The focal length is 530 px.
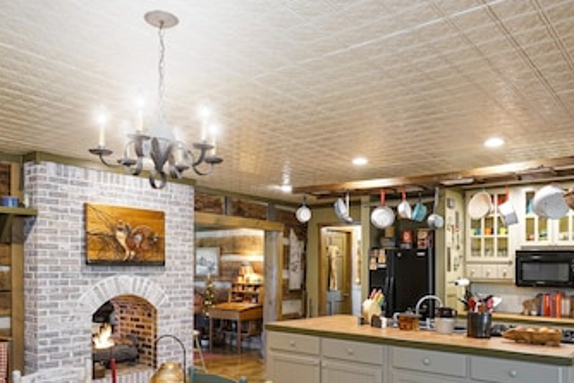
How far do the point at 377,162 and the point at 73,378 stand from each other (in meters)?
3.19

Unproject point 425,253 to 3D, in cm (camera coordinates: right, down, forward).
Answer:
(162, 74, 617)

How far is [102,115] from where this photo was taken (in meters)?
2.36

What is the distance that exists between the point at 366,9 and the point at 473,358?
7.74ft

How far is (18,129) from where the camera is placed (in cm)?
395

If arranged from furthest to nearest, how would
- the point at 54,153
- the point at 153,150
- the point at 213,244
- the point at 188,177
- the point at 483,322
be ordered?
the point at 213,244 → the point at 188,177 → the point at 54,153 → the point at 483,322 → the point at 153,150

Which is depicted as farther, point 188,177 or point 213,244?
point 213,244

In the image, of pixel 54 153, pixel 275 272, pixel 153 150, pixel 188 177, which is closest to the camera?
pixel 153 150

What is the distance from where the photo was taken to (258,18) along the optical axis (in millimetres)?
2194

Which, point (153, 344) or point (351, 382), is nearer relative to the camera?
point (351, 382)

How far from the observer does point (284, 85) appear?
294 centimetres

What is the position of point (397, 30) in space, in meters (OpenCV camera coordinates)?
(0.46, -0.65, 2.29)

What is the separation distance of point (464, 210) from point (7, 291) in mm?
5017

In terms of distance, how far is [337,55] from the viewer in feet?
8.38

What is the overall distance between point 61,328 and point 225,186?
2557mm

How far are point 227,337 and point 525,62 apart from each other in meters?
7.18

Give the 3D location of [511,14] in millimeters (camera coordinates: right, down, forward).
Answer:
(859, -665, 2127)

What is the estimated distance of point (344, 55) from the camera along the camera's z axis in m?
2.56

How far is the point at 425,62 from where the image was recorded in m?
2.61

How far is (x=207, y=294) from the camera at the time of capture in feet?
29.1

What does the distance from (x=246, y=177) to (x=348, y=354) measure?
245 cm

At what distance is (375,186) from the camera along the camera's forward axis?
4755 mm
